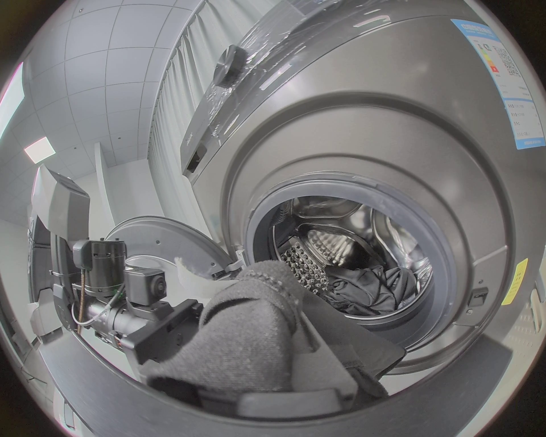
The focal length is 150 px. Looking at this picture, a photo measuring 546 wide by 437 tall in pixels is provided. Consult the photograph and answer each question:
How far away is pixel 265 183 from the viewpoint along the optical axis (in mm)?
193

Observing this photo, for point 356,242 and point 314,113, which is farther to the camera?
point 356,242

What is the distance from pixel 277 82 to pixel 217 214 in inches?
10.39

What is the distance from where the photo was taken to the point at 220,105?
0.555 feet

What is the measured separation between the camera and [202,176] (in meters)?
0.290

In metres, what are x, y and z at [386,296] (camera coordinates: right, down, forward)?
(0.255, 0.178, 0.258)

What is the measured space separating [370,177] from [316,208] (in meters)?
0.375

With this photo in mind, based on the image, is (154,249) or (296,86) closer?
(296,86)

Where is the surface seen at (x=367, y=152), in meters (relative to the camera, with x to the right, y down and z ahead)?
(0.078, -0.055, 0.103)

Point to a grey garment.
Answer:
(250, 330)

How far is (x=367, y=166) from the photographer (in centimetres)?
10.8

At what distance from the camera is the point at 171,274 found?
0.906ft

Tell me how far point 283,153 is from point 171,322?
205 millimetres

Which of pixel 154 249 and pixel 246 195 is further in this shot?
pixel 154 249

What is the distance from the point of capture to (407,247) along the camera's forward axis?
0.322 m

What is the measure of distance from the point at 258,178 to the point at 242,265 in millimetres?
209

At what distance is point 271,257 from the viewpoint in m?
0.324

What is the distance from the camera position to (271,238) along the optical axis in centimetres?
32.3
